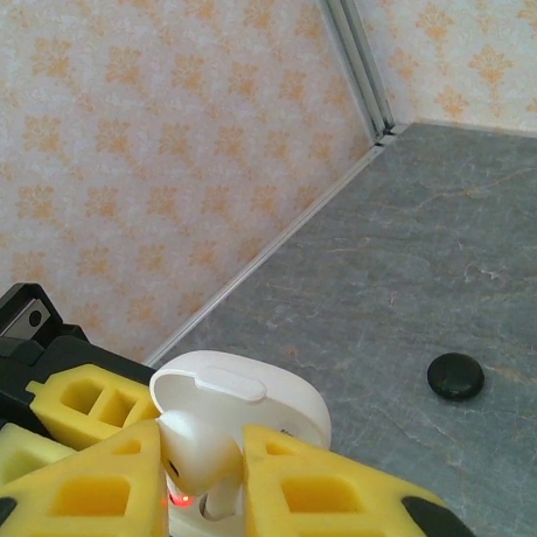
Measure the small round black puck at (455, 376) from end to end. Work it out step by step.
Actual size ≈ 4.6 cm
Endpoints: (455, 353), (455, 399)
Apparent size = 399 − 353 = 46 px
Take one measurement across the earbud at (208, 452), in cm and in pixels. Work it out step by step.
Actual size ≈ 1.4 cm
Endpoints: (175, 485), (228, 434)
Apparent size = √((228 − 175)² + (485 − 434)²) = 74 px
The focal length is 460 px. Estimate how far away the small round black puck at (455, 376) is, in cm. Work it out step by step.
Distance from the camera = focal length × actual size ÷ apparent size = 460 × 4.6 ÷ 46 = 46.0 cm
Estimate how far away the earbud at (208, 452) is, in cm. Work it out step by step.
Distance from the camera = focal length × actual size ÷ apparent size = 460 × 1.4 ÷ 74 = 8.7 cm
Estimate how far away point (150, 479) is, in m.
0.069
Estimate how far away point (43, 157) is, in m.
0.614
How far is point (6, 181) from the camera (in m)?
0.605
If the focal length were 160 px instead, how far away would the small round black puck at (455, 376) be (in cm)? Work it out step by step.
Distance from the camera = focal length × actual size ÷ apparent size = 160 × 4.6 ÷ 46 = 16.0 cm
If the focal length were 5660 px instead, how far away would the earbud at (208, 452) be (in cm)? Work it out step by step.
Distance from the camera = focal length × actual size ÷ apparent size = 5660 × 1.4 ÷ 74 = 107.1 cm
